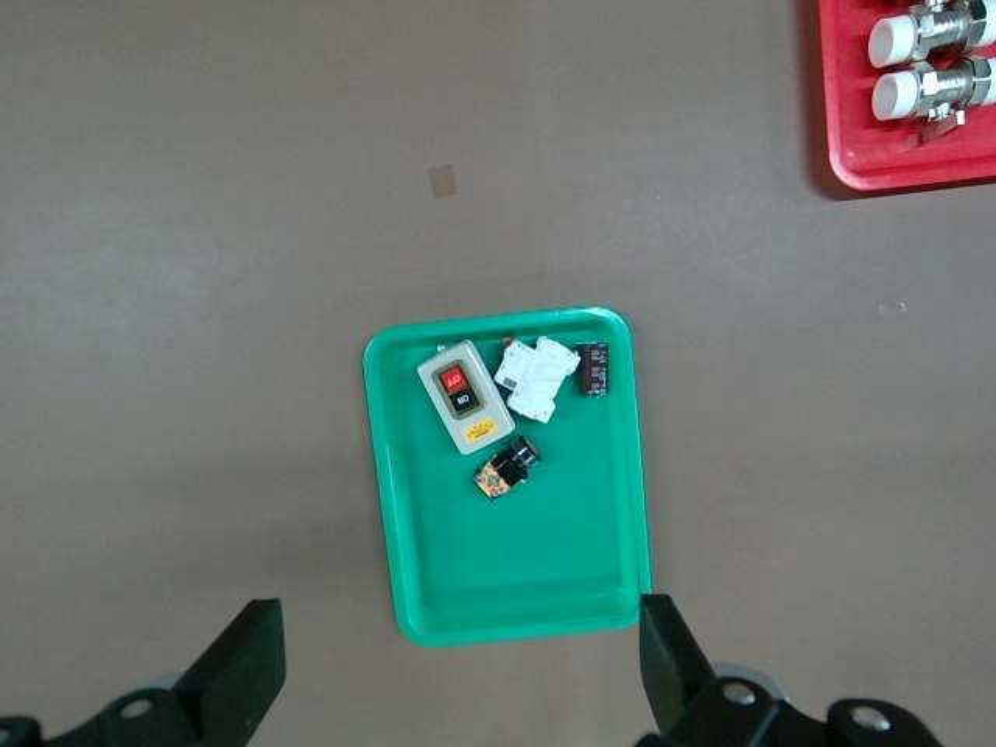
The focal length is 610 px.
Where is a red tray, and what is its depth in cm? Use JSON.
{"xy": [876, 154], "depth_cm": 59.5}
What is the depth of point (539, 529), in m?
0.633
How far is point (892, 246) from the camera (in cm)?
60.8
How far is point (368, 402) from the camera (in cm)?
60.1
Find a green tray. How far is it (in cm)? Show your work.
Pixel: (551, 559)
Edge pixels: (493, 317), (526, 636)
Span in the image = √((526 − 493)² + (636 − 317)²) = 321 px
Physical span ≈ 32.9 cm
Distance from the camera = focal length × physical span ÷ span in the image = 610 × 32.9 ÷ 321 = 62.5 cm
